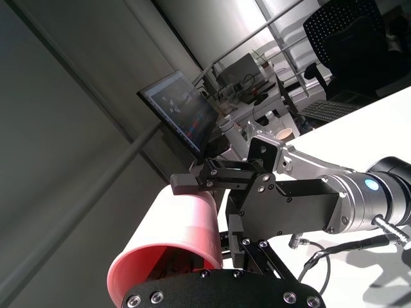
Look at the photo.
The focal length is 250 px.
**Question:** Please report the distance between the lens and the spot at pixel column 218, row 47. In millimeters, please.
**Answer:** 2862

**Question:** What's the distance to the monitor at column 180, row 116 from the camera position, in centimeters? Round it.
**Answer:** 115

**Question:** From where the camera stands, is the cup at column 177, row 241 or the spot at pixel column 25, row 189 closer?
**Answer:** cup at column 177, row 241

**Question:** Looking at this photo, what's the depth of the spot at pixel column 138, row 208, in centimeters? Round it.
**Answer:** 121

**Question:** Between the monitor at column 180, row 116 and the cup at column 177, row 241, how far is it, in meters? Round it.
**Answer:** 1.06

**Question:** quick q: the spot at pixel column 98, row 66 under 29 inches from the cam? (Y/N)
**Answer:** N

